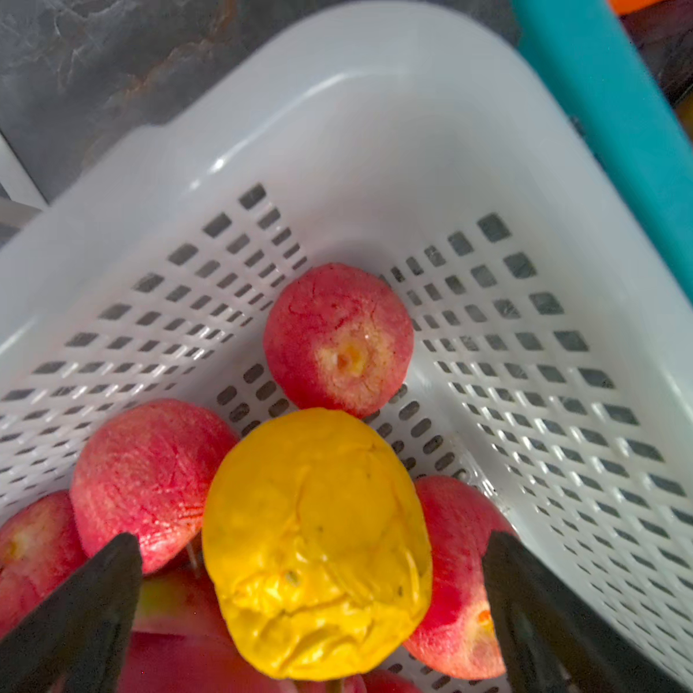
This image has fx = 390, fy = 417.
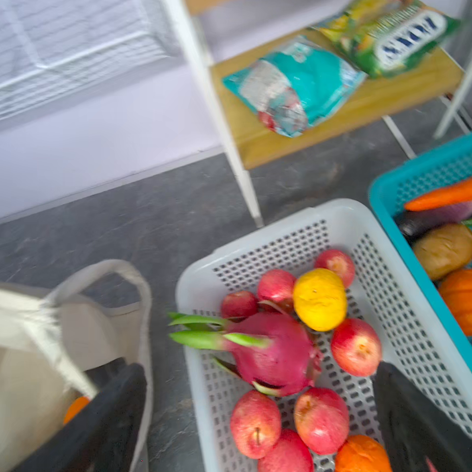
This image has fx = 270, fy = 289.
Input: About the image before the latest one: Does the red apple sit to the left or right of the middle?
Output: left
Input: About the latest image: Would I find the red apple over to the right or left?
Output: right
